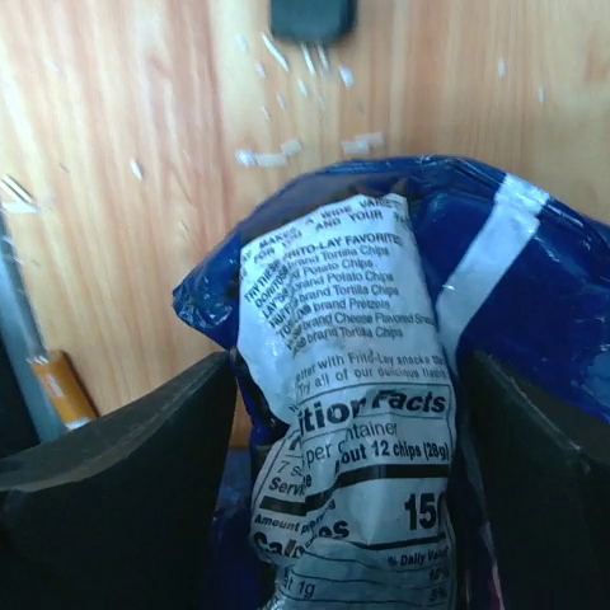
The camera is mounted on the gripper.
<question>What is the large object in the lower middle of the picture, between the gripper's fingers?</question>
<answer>It is a crumpled blue chip bag with a white nutrition label.</answer>
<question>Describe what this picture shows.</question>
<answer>A gripper with dark fingers is around a crumpled blue snack bag with a white printed label, on a light wooden surface scattered with small white bits.</answer>
<question>How far should the hand move laterally to line up with the crumpled blue chip bag at <350, 381>?</question>
<answer>My estimate is 0.6 cm right.</answer>
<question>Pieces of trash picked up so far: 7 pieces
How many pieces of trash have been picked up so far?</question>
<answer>So far, 7 pieces of trash have been picked up.</answer>
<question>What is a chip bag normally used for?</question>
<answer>It is used to hold chips and keep them fresh until they are eaten.</answer>
